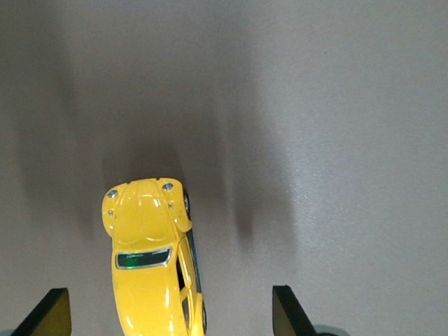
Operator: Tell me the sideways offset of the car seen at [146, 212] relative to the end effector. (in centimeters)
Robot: 1.5 centimeters left
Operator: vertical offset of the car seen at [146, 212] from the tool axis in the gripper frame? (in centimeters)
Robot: 3.3 centimeters up
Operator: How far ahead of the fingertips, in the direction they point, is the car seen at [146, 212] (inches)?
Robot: 0.8 inches
